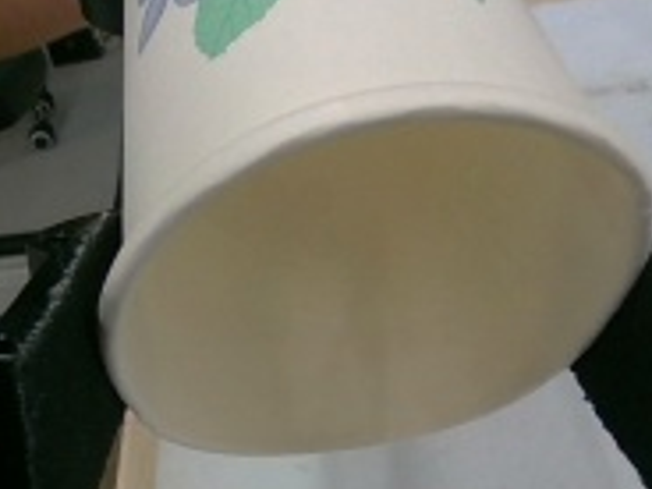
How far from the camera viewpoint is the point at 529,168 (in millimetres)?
79

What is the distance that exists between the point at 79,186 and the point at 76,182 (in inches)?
1.22

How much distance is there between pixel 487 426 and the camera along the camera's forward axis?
0.776 feet

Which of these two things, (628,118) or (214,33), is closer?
(214,33)

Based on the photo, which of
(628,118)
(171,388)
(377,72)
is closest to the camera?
(377,72)

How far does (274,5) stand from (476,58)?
2.0 cm

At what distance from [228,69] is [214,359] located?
0.03 m

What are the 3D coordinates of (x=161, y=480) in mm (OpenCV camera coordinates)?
(-51, 73, 232)

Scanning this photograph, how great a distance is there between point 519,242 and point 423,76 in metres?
0.03

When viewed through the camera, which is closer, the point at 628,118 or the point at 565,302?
the point at 565,302

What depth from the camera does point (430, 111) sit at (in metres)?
0.07

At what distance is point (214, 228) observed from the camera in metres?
0.08

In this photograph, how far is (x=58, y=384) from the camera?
77 millimetres

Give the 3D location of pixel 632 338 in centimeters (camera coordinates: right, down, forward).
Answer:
(3.7, 1.2, 9.5)

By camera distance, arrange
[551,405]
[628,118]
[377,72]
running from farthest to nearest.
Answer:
[628,118] → [551,405] → [377,72]

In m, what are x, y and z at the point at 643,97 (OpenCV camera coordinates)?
(0.161, -0.074, 0.407)

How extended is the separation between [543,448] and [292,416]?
153mm

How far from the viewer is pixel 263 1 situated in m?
0.08

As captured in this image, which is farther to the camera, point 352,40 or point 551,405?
point 551,405

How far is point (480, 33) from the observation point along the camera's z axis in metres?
0.07

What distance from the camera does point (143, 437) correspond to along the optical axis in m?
0.25

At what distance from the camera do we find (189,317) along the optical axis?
0.08 meters

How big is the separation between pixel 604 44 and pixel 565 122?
43.0 centimetres
